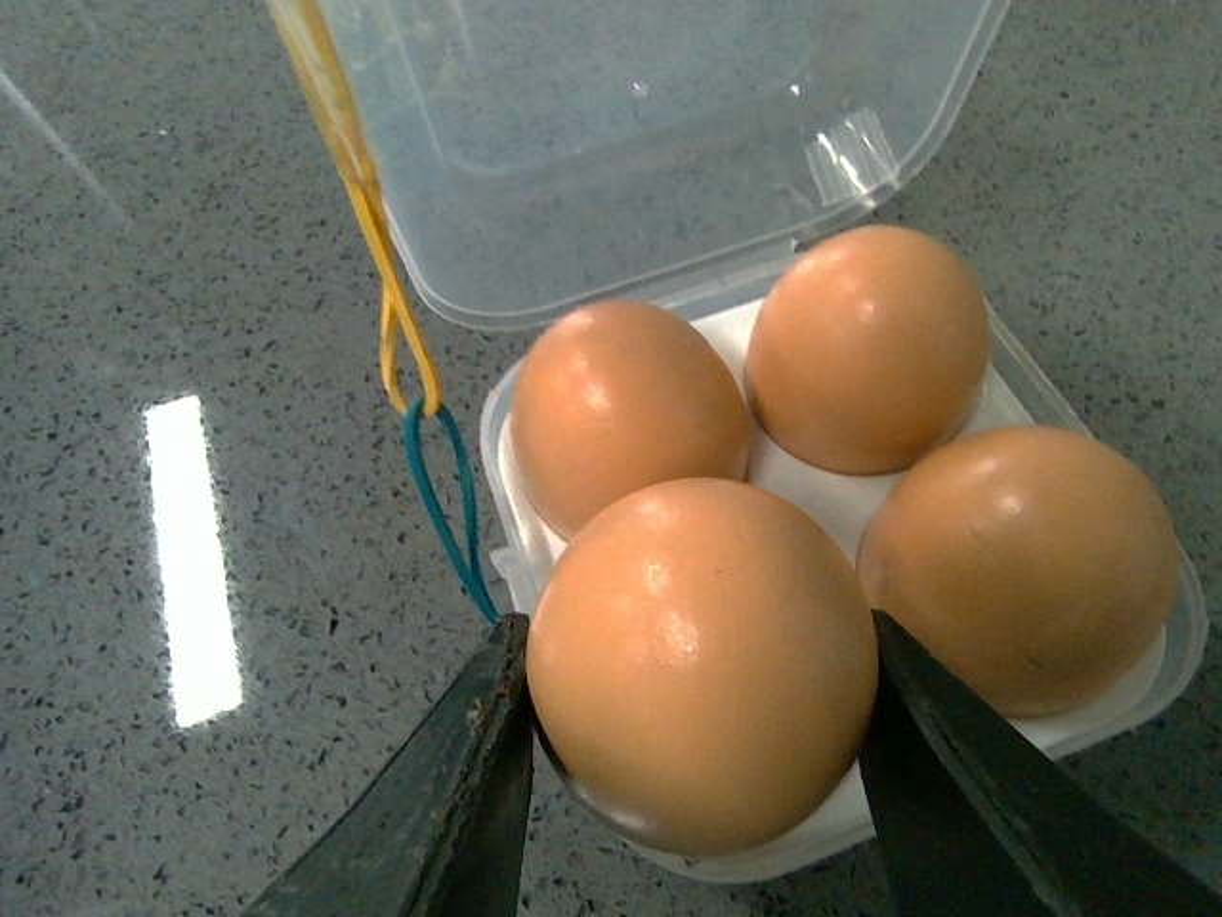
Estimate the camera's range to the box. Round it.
Approx. 11 centimetres
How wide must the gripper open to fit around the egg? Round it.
Approx. 4 centimetres
